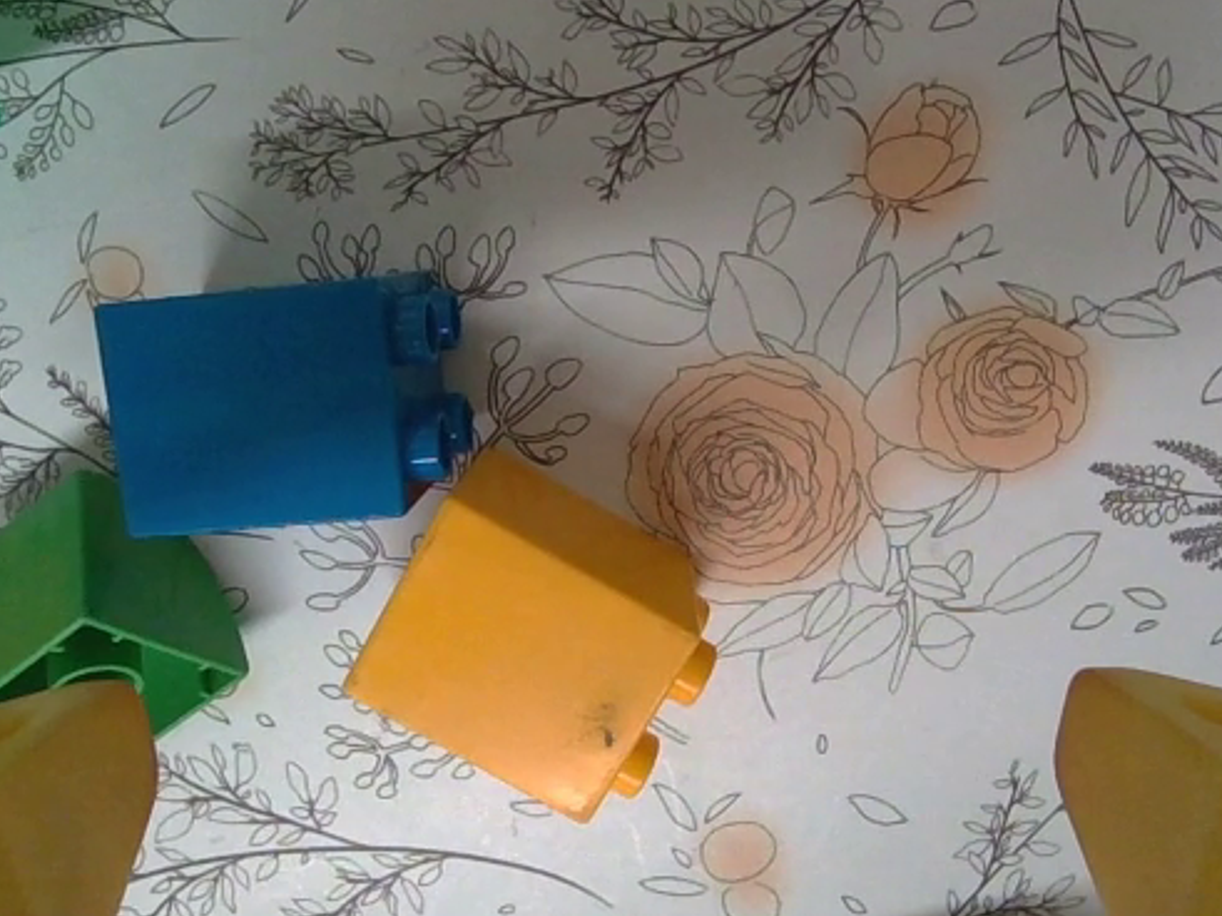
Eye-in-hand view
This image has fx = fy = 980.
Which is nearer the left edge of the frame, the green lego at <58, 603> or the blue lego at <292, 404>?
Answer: the green lego
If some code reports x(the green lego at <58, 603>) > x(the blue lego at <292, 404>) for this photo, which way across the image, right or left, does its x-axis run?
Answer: left
